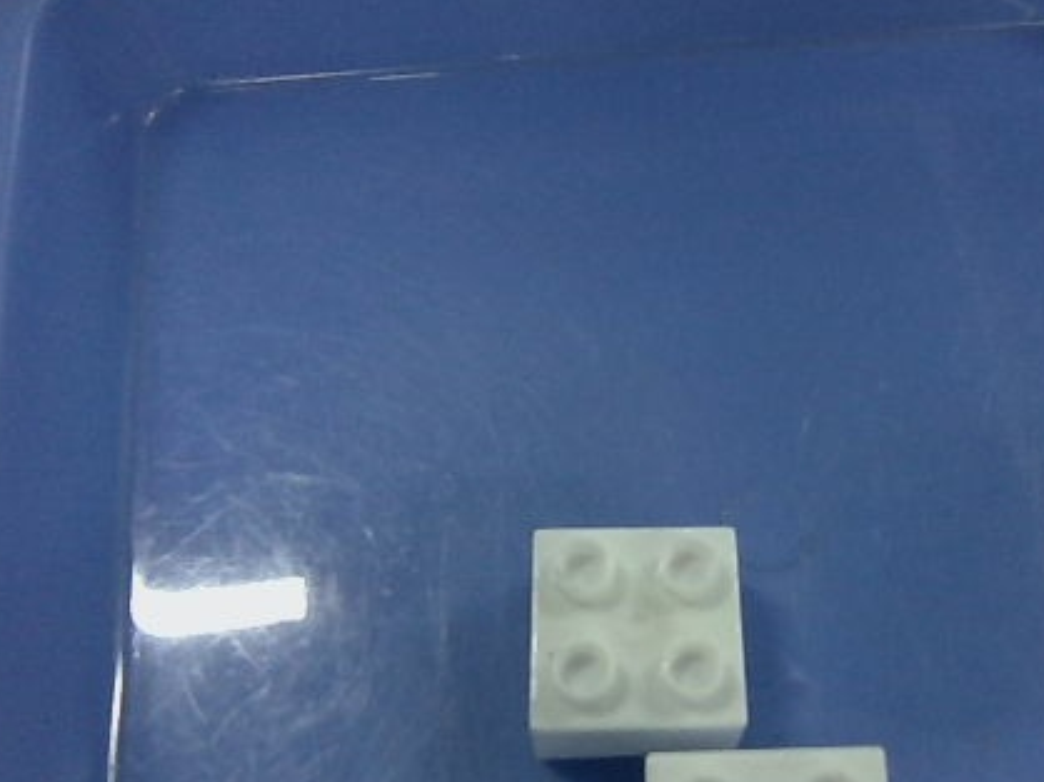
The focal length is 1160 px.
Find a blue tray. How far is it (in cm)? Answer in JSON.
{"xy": [982, 241], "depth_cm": 23.6}
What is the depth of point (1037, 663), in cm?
19.7
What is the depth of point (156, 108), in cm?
23.7
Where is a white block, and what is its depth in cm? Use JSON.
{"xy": [638, 660], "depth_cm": 17.3}
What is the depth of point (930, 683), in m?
0.194
